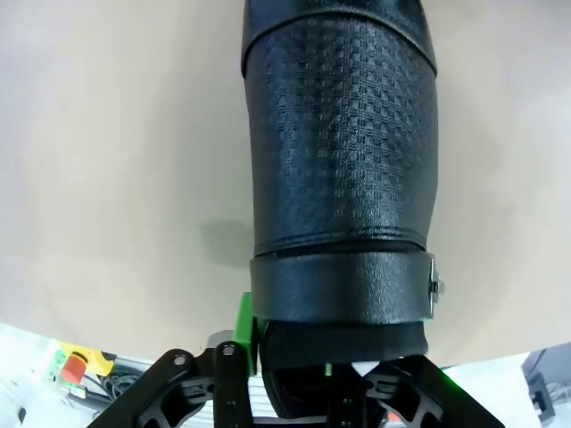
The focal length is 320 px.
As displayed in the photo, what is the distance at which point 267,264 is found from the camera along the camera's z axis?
101mm

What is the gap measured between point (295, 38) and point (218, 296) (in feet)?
0.553

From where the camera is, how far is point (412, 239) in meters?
0.101

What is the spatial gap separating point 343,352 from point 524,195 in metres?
0.172

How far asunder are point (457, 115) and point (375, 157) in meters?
0.089

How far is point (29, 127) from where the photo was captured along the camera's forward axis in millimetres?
154

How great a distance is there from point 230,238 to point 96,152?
9.6cm

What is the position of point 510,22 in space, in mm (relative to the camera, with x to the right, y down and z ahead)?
(122, -107, 120)

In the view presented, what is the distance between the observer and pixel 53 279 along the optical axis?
0.215 meters

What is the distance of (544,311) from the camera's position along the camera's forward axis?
0.226 m

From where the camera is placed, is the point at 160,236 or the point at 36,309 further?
the point at 36,309

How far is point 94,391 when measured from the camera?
0.470 m

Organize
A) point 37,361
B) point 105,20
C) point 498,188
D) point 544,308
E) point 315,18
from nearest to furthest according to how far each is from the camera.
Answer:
1. point 315,18
2. point 105,20
3. point 498,188
4. point 544,308
5. point 37,361

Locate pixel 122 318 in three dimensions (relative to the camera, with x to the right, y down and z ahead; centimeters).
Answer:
(-13.0, 7.9, 23.1)

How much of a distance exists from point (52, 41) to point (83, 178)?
0.088 m

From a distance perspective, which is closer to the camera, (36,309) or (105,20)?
(105,20)

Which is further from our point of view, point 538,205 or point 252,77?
point 538,205

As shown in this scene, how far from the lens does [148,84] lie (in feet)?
0.479

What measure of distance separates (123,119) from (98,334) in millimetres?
198

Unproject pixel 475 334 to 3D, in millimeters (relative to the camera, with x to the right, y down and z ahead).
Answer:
(166, 100, 236)

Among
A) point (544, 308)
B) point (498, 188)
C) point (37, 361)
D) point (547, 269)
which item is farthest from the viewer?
point (37, 361)

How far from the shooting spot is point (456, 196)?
173 mm

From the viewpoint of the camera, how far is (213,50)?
13.9cm
